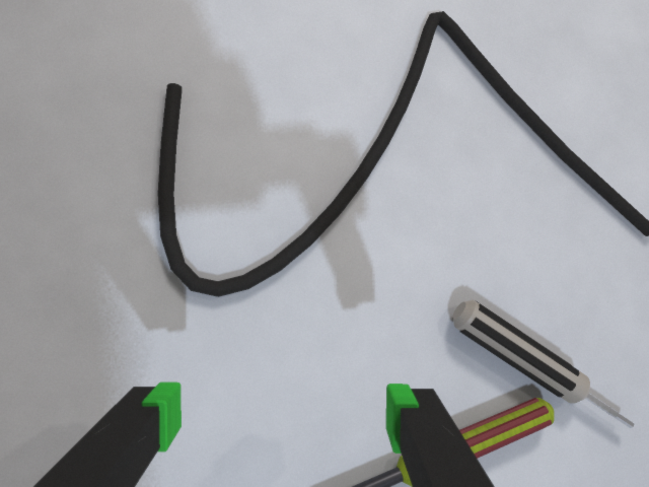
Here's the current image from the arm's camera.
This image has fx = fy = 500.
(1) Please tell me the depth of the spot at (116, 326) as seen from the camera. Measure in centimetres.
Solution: 20.2 centimetres from the camera.
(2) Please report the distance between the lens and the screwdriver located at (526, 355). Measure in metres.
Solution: Somewhere near 0.223 metres.
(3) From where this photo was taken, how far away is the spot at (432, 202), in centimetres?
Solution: 24.5 centimetres from the camera.
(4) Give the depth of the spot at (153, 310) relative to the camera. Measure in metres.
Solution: 0.207 metres.
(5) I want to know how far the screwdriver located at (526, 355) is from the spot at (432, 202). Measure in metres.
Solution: Looks like 0.083 metres.
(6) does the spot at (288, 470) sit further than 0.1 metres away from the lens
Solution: Yes.
